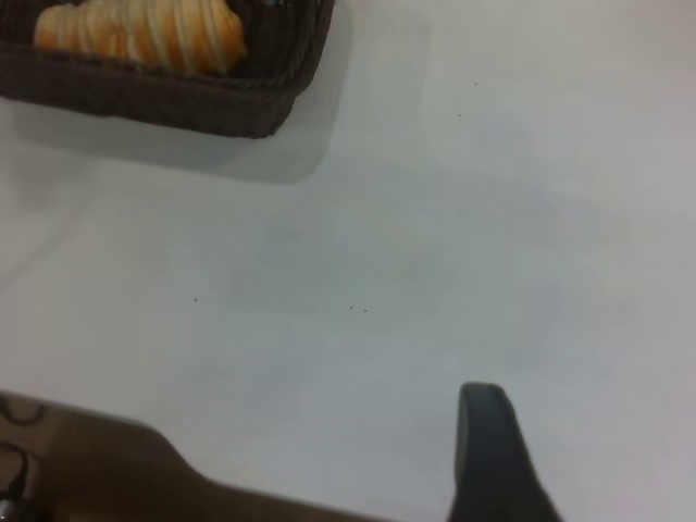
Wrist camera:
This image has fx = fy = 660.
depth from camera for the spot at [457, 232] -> The spot at [457, 232] lies at roughly 48.9 cm from the camera.
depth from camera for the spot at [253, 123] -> The spot at [253, 123] lies at roughly 48.8 cm from the camera.
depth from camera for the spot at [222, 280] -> The spot at [222, 280] lies at roughly 47.0 cm from the camera.
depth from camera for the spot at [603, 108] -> The spot at [603, 108] lies at roughly 54.2 cm from the camera.
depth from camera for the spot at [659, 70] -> The spot at [659, 70] lies at roughly 56.1 cm from the camera.
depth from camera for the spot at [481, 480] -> The spot at [481, 480] lies at roughly 9.2 cm from the camera.
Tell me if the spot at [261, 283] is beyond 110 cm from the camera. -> no
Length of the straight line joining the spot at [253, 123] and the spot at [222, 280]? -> As the crow flies, the spot at [253, 123] to the spot at [222, 280] is 11.8 cm.
